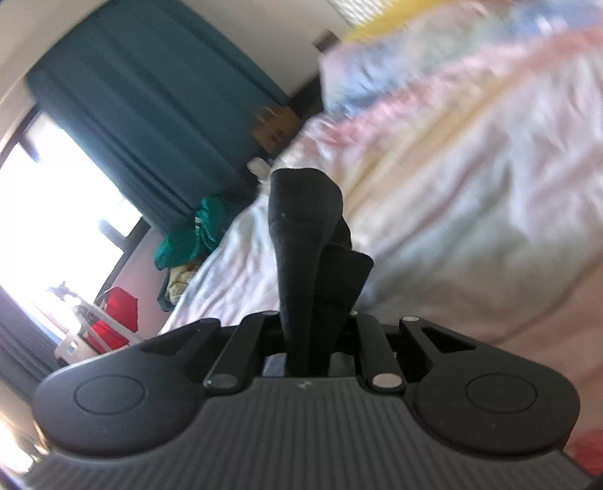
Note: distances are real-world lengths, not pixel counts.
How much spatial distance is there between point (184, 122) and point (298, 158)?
50.29 inches

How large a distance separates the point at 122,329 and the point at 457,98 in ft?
4.801

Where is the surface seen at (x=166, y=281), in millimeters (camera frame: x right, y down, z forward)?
(-851, 281, 1541)

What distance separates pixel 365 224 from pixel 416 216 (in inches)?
3.11

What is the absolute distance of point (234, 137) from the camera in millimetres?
1759

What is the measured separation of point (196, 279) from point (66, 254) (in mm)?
1661

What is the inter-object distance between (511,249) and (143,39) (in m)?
2.287

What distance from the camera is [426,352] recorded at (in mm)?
65

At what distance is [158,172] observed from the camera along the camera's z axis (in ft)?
5.112

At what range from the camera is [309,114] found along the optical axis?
125.0 centimetres

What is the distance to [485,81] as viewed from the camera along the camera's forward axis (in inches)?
11.70

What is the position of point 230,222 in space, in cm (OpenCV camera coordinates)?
(-38.2, -6.4, 136.9)

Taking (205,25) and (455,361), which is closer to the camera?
(455,361)

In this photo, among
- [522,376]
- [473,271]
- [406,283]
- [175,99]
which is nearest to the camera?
[522,376]

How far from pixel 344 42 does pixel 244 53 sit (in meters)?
1.284

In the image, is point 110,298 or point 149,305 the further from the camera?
point 149,305

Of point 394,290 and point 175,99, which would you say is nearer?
point 394,290

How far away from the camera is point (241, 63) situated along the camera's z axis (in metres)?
1.752

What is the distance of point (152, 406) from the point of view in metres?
0.043

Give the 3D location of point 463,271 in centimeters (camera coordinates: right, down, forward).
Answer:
(12.3, 2.8, 19.5)

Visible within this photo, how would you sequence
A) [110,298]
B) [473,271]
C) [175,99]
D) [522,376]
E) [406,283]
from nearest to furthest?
[522,376], [473,271], [406,283], [110,298], [175,99]

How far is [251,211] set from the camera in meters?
0.731

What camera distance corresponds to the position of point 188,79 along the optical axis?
158.7 centimetres
